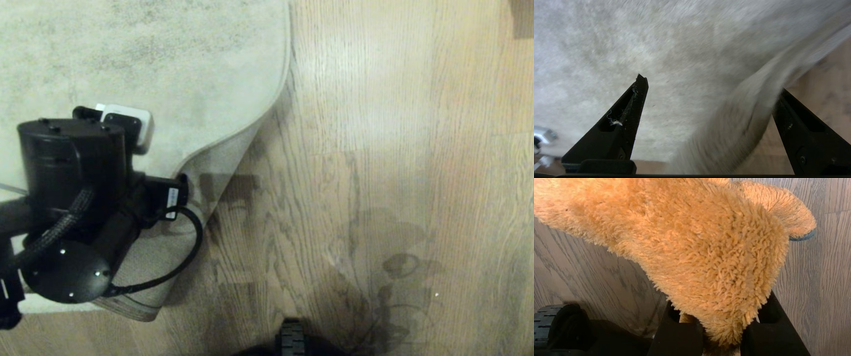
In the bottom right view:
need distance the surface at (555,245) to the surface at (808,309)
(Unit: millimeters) 590 millimeters
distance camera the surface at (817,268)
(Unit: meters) Depth: 0.487 meters.
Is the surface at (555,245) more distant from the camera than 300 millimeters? Yep
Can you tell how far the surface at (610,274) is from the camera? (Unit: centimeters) Looks like 50.2 centimeters.
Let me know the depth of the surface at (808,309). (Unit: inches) I'd say 21.1 inches.
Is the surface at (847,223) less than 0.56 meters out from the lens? Yep
